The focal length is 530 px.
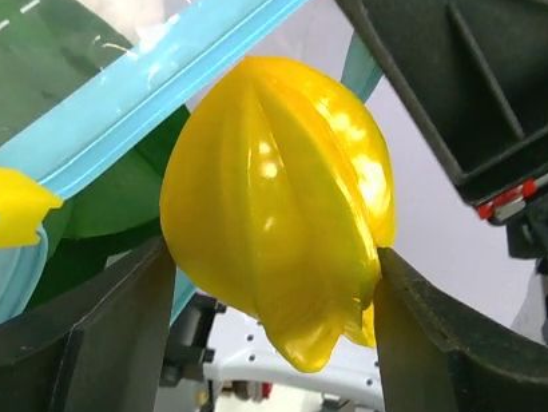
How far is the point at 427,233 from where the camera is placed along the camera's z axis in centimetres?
74.1

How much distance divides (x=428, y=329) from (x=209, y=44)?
72 mm

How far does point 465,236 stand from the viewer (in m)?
0.727

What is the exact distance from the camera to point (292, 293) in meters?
0.128

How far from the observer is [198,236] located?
0.129m

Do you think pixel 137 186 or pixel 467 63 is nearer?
pixel 467 63

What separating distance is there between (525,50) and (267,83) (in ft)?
0.277

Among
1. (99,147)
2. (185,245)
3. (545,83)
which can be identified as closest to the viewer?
(99,147)

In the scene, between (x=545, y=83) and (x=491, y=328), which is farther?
(x=545, y=83)

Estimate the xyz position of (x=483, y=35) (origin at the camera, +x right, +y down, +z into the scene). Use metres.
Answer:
(0.059, -0.048, 0.143)

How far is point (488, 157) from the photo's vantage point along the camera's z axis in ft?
0.533

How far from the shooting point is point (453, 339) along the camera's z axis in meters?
0.079

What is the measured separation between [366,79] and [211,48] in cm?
6.3

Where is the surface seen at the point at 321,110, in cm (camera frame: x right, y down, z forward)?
(1.1, -2.1, 11.7)

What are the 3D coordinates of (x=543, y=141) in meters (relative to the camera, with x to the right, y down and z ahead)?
(0.083, -0.020, 0.158)

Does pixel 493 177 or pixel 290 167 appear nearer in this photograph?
pixel 290 167

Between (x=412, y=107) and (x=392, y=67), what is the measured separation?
16 millimetres

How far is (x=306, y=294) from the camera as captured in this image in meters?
0.129

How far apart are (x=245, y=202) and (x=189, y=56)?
0.034 metres

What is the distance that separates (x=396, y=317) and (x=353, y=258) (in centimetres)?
2.1

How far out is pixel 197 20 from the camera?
0.113 meters

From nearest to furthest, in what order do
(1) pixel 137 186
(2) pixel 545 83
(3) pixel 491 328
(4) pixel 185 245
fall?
(3) pixel 491 328
(4) pixel 185 245
(2) pixel 545 83
(1) pixel 137 186

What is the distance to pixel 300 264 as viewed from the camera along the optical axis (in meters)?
0.125
